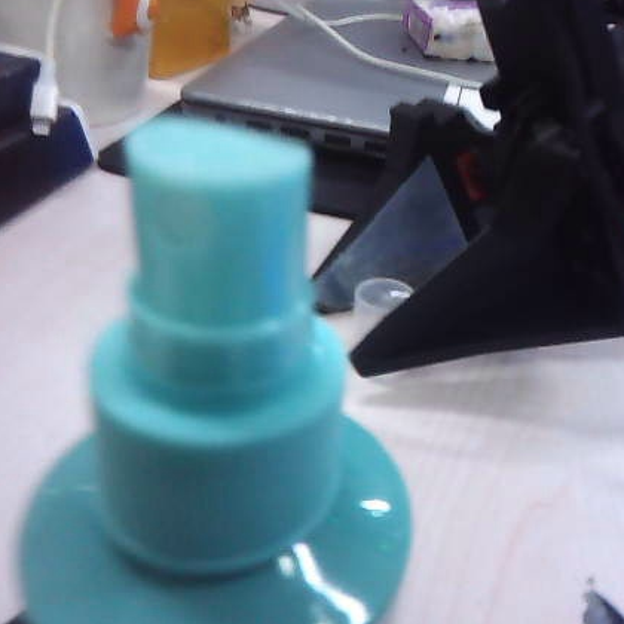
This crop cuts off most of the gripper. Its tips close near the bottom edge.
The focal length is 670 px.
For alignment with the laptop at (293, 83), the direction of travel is left.
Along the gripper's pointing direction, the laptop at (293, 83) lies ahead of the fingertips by 32.1 cm.
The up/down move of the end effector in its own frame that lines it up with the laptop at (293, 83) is 2.6 cm up.
